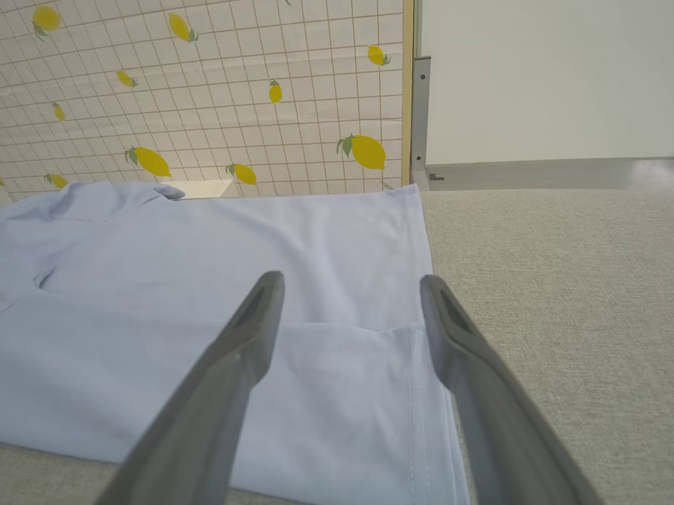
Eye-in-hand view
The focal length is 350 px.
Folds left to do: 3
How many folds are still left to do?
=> There are 3 folds left to do.
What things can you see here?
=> I can see a folded pale cloth on a beige textured surface, two gripper fingers, a patterned panel with a grid, a metal bracket and a plain white panel.
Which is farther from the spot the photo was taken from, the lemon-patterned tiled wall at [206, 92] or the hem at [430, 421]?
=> The lemon-patterned tiled wall
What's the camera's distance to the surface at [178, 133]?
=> 88.4 centimeters
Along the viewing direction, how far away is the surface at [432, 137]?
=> 96.0 centimeters
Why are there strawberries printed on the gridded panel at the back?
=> They're lemons, not strawberries.
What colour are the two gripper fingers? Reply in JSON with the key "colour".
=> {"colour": "grey"}
